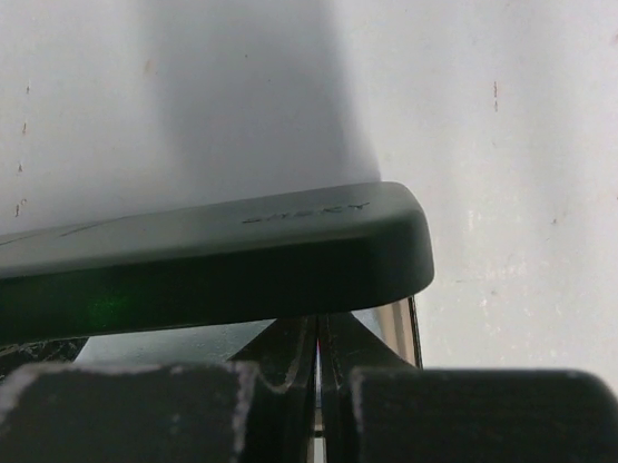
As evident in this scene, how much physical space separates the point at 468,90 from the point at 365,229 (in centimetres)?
9.2

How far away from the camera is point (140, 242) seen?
3.58 inches

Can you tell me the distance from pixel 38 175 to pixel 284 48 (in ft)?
0.344

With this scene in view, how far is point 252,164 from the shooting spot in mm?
154

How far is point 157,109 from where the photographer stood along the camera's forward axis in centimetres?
15.7

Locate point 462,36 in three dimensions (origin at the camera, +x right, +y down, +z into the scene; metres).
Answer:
(0.049, -0.063, 0.139)

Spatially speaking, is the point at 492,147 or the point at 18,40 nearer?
the point at 492,147

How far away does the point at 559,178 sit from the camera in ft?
0.455

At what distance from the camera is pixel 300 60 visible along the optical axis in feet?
0.485

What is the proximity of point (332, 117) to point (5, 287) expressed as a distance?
105 mm

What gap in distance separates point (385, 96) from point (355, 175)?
0.028 meters

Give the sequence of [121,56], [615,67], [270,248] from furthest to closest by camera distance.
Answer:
[121,56], [615,67], [270,248]

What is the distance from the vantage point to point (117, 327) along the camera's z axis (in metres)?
0.078

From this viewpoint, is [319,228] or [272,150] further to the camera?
[272,150]

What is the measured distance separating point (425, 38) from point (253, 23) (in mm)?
58

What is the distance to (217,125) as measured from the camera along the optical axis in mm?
154

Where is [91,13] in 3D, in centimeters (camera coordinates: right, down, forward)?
(-7.7, -7.7, 15.8)

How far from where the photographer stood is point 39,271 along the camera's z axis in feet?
0.260

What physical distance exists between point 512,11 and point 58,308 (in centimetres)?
14.9

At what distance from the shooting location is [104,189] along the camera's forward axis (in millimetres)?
164

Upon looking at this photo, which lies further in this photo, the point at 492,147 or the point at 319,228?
the point at 492,147

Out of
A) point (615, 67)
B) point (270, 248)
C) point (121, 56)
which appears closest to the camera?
point (270, 248)

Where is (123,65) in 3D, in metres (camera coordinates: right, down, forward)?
(-0.066, -0.059, 0.158)
